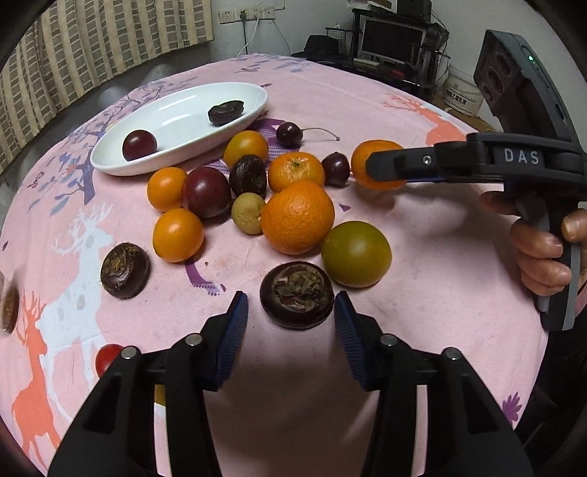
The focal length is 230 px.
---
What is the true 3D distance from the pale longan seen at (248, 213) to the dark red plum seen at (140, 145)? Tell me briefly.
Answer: Estimated: 163 millimetres.
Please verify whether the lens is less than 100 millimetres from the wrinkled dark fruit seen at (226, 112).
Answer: no
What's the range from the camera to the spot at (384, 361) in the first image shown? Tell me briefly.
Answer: Estimated at 68 millimetres.
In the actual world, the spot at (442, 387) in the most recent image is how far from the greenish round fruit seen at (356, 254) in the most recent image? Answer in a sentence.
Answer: They're about 76 millimetres apart.
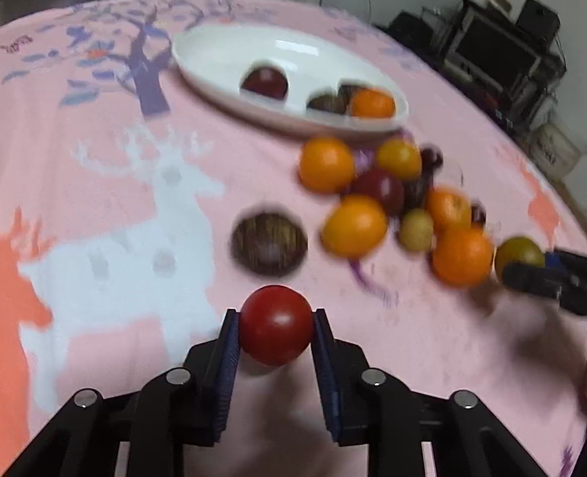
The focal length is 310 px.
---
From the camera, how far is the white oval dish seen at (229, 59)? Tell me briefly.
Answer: Approximately 306 millimetres.
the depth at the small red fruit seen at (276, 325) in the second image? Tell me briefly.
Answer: 107 millimetres.
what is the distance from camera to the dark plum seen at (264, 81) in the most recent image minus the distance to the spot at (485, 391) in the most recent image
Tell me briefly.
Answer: by 73 millimetres
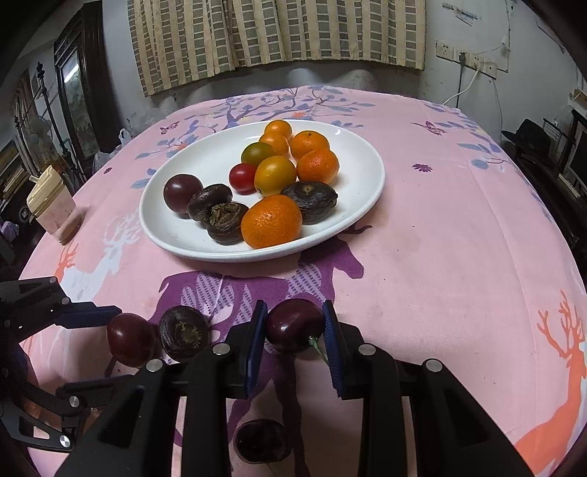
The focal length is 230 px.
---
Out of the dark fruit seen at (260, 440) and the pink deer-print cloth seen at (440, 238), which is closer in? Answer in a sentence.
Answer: That's the dark fruit.
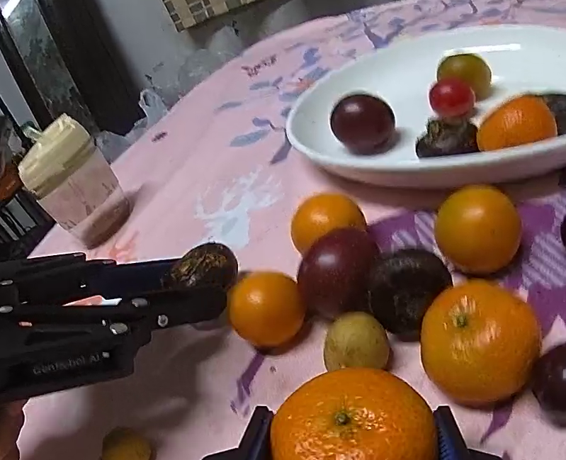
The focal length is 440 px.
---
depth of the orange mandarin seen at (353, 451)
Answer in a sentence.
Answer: I'd say 89 millimetres.
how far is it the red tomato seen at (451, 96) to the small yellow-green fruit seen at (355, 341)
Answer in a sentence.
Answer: My estimate is 195 millimetres.
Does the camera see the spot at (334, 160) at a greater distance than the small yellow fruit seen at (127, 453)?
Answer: yes
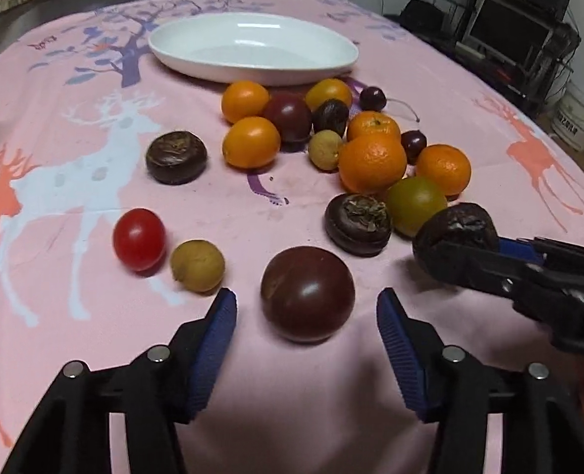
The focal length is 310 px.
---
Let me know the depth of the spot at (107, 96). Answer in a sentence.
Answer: It's about 240 millimetres away.
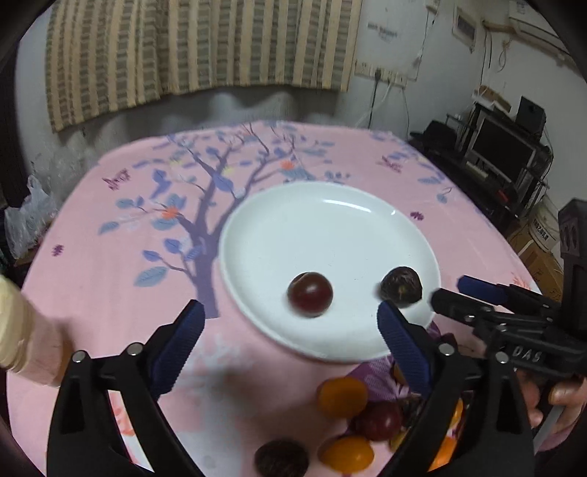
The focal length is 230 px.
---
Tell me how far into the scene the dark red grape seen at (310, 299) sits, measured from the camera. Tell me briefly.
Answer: Estimated at 184 millimetres.
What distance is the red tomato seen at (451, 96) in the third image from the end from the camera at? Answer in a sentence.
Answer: I'd estimate 269 millimetres.
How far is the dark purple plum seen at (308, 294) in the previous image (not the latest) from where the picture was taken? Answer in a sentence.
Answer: That's 116 millimetres.
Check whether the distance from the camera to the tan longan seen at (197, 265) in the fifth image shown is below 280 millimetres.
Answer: yes
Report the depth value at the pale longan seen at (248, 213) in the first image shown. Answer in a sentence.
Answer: It's about 143 millimetres away.
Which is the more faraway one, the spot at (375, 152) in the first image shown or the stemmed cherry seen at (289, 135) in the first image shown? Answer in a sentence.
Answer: The farther one is the stemmed cherry seen at (289, 135) in the first image shown.
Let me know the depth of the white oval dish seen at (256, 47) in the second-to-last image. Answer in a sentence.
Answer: Its depth is about 346 millimetres.
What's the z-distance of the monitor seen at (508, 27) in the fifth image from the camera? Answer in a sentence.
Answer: The monitor seen at (508, 27) in the fifth image sits about 929 millimetres away.
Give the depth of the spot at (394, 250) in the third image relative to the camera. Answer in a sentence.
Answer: It's 166 millimetres away.
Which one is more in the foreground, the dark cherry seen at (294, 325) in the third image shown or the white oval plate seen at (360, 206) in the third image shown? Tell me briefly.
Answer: Going with the dark cherry.
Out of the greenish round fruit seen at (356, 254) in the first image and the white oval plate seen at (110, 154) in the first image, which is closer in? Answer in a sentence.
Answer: The greenish round fruit is the nearer one.
